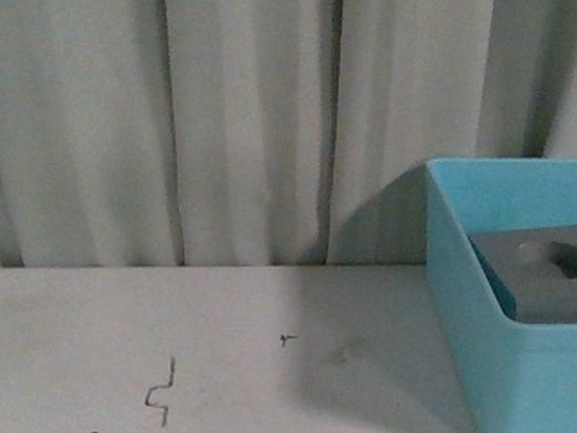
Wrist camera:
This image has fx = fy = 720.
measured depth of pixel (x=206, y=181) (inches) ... 22.4
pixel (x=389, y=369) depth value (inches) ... 19.2
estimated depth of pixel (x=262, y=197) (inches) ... 22.9
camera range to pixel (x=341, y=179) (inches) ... 22.4
